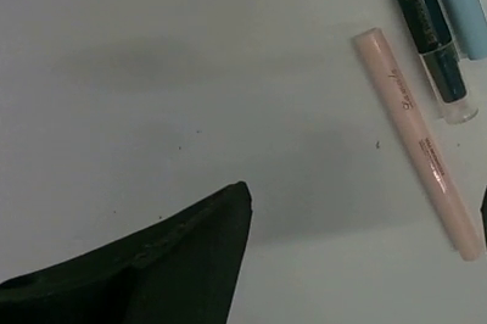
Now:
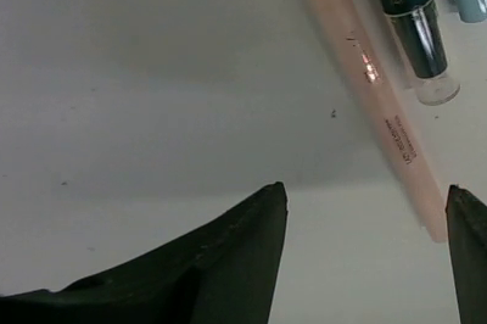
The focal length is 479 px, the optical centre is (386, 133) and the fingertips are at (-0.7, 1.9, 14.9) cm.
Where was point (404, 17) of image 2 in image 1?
[434, 53]
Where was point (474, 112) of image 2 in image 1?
out of view
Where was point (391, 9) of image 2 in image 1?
[425, 48]
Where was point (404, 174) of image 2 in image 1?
[436, 194]
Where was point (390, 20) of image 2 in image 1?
[423, 58]
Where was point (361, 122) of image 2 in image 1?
[399, 150]
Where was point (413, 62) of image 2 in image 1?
[440, 89]
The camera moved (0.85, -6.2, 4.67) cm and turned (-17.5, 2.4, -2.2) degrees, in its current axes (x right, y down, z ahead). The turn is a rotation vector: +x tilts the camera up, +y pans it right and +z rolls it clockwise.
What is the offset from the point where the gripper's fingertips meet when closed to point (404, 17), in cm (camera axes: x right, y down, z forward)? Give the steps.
In image 1: (434, 53)
Lens distortion: small
With the camera's turn undone = (434, 53) rotated by (17.5, -2.4, 2.2) degrees = (424, -108)
Parallax in y = -108 - 17 = -125 px
Pixels from centre = -108 - 133 = -241 px
Depth = (focal length · move down - pixels from centre · move ahead) / parallax = (479 · (-6.2) - (-241) · 4.67) / (-125) = (-2969.8 - (-1125.47)) / (-125) = -1844.33 / (-125) = 14.8 cm
Right of the camera = (x - centre x) · depth / focal length = (404 - 386) · 14.8 / 479 = 0.6 cm
Down from the camera = (y - centre y) · depth / focal length = (17 - 133) · 14.8 / 479 = -3.6 cm
Offset = (right, down, depth) - fingertips = (0.6, -3.6, 14.8) - (-0.7, 1.9, 14.9) = (1.3, -5.5, -0.1) cm
If I closed now, would that point be between the fingertips? no
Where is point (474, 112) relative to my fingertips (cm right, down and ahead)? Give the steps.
In image 1: out of view, so can't triangulate
Depth ≈ 18.7 cm
Right of the camera = (x - centre x) · depth / focal length = (474 - 386) · 18.7 / 479 = 3.4 cm
Down from the camera = (y - centre y) · depth / focal length = (112 - 133) · 18.7 / 479 = -0.8 cm
Offset = (right, down, depth) - fingertips = (3.4, -0.8, 18.7) - (-0.7, 1.9, 14.9) = (4.1, -2.7, 3.8) cm
If I closed now, would that point be between the fingertips? no
